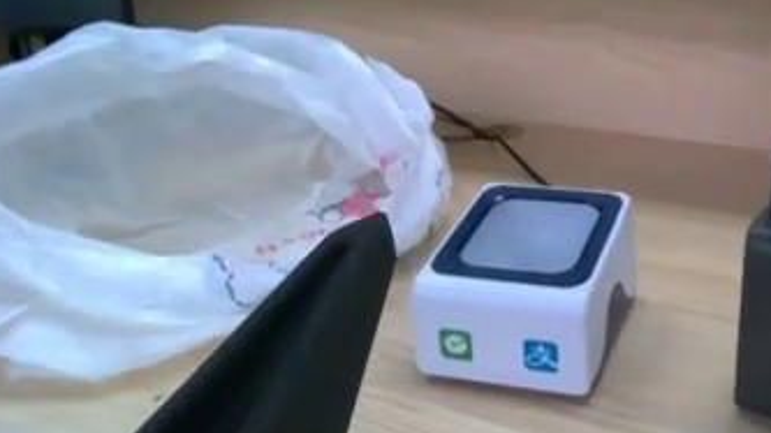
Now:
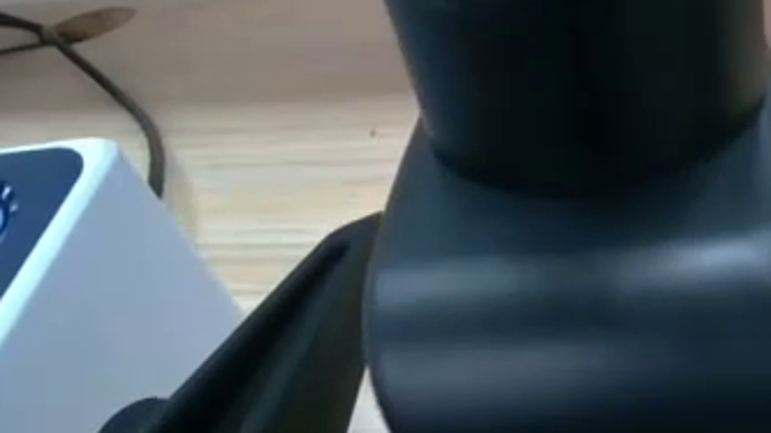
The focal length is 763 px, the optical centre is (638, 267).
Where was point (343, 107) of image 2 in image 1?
[651, 204]
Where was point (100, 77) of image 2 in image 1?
[523, 162]
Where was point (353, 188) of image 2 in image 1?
[660, 240]
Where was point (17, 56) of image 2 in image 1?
[464, 141]
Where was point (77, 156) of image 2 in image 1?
[618, 199]
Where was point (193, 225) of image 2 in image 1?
hidden
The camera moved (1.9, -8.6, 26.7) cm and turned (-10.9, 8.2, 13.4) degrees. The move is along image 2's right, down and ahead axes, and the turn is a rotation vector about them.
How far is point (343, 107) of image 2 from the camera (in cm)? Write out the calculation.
Same point in image 1: (651, 204)
Lens distortion: small
With the camera's turn undone = (651, 204) rotated by (10.9, -8.2, -13.4) degrees = (507, 65)
Disparity in x = 507 − 343 = 164 px
Pixels from centre = 507 − 638 = -131 px
Depth = (focal length × move right − pixels from centre × move ahead) / disparity = (763 × 1.9 − (-131) × 26.7) / 164 = (1449.7 − (-3497.7)) / 164 = 4947.4 / 164 = 30.2 cm
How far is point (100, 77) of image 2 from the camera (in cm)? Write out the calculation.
Same point in image 1: (523, 162)
Lens distortion: small
With the camera's turn undone = (523, 162) rotated by (10.9, -8.2, -13.4) degrees = (360, 49)
Disparity in x = 360 − 100 = 260 px
Pixels from centre = 360 − 638 = -278 px
Depth = (focal length × move right − pixels from centre × move ahead) / disparity = (763 × 1.9 − (-278) × 26.7) / 260 = (1449.7 − (-7422.6)) / 260 = 8872.3 / 260 = 34.1 cm
